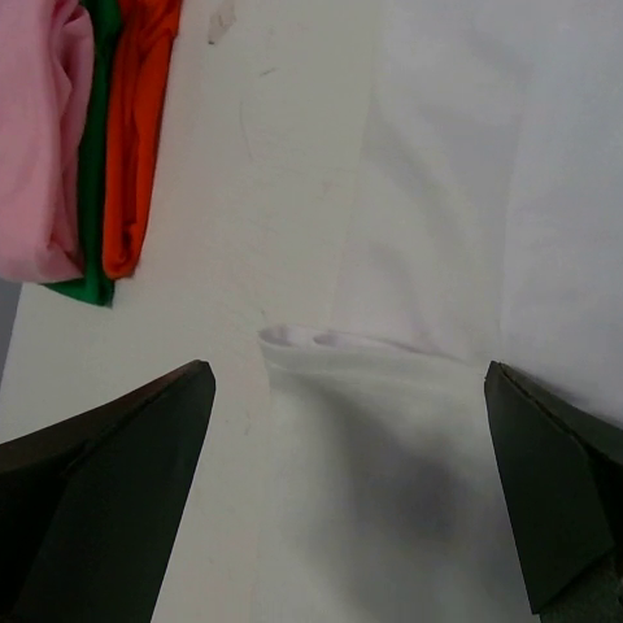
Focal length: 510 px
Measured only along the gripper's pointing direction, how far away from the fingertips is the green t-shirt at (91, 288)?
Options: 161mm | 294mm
161mm
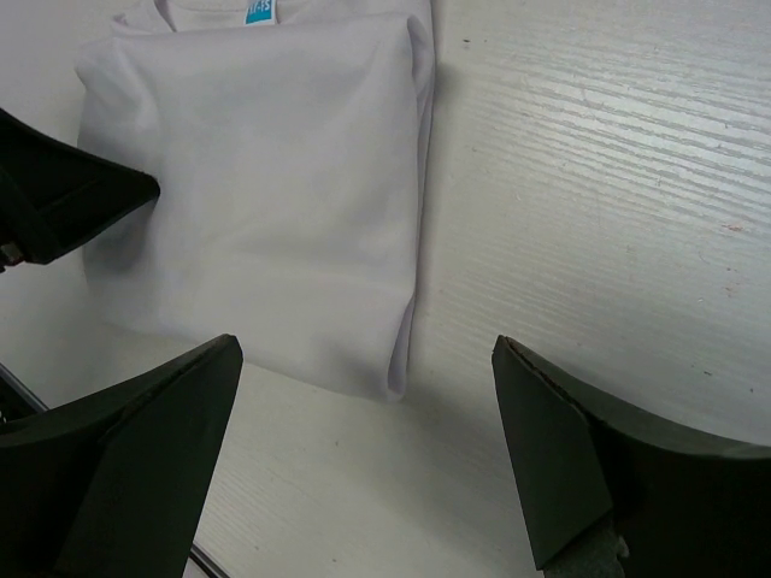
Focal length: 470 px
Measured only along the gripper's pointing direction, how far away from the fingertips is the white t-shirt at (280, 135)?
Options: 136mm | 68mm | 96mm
136mm
